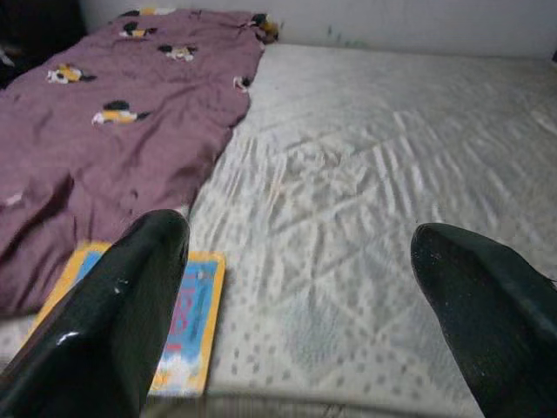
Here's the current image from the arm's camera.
Report the depth value at the book at (197, 314).
39.5 centimeters.
Estimate depth: pixel (513, 207).
60.4 centimeters.
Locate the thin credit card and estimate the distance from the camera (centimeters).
I don't see a thin credit card.
Tell me the distance from the camera to pixel (543, 182).
67.6 centimeters.
